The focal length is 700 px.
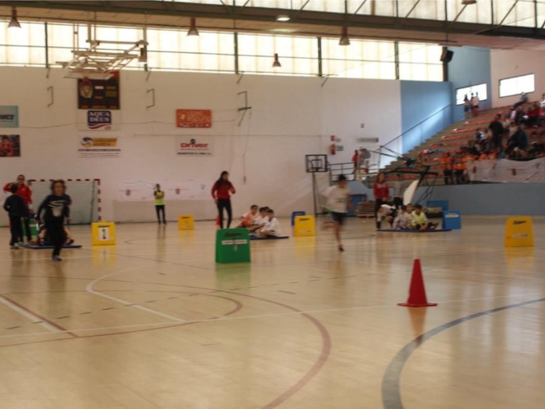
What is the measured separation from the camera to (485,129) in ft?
119

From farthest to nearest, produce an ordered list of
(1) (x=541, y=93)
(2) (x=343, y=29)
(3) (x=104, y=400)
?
(1) (x=541, y=93) > (2) (x=343, y=29) > (3) (x=104, y=400)

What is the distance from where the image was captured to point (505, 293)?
344 inches

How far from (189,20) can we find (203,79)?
10344 millimetres

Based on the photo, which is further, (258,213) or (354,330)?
(258,213)

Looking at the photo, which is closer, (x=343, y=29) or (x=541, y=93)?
(x=343, y=29)

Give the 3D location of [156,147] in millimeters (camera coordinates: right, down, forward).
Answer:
(-5950, -2912, 35878)

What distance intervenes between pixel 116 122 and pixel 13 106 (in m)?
4.89

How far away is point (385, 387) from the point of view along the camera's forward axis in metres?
4.64

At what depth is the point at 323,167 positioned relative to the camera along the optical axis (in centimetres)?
3970

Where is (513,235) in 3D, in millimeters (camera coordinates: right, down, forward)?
(5392, 700, 15761)

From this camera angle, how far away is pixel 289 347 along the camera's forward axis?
19.5ft

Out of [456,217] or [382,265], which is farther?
[456,217]

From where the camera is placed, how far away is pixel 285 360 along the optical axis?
5.47 metres

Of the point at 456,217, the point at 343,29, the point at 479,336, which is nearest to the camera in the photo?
the point at 479,336

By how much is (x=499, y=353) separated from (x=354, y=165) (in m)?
34.4

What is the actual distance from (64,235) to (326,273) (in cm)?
624

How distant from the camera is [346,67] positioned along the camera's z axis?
40115 mm

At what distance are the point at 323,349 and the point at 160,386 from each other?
5.23ft

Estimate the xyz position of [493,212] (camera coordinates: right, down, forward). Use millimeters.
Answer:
(9940, 358, 31626)

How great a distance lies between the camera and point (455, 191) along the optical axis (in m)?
33.9

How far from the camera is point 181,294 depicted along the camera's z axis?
9.29m

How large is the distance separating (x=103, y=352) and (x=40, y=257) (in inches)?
397
